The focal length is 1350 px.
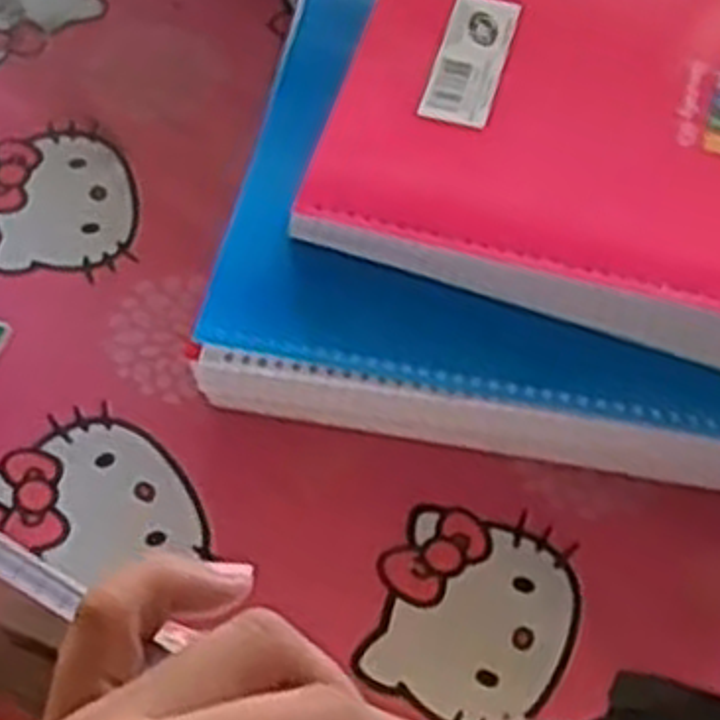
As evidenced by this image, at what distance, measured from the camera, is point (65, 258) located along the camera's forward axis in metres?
0.591

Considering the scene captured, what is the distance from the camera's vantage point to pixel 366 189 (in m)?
0.509

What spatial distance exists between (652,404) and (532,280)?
0.206 feet

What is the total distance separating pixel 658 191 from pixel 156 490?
8.91 inches

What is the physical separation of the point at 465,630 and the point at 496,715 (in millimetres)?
32

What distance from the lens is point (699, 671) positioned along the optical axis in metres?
0.497

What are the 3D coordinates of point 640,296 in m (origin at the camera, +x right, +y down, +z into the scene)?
(0.101, -0.024, 0.489)

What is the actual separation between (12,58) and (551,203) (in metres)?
0.297

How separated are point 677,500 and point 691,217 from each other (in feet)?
0.364

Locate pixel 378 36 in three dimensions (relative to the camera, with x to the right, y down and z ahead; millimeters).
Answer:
(8, -133, 545)

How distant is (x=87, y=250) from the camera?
59.3 centimetres

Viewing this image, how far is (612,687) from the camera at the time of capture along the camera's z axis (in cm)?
49.3

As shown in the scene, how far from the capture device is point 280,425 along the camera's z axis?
547 millimetres

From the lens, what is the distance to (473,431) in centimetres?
53.5

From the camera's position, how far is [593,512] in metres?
0.529

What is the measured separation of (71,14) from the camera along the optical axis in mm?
672

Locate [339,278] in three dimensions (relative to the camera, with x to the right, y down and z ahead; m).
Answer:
(-0.008, -0.031, 0.513)

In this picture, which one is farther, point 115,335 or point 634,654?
point 115,335

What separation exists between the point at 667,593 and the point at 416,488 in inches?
3.99

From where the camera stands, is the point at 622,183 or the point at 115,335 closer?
the point at 622,183
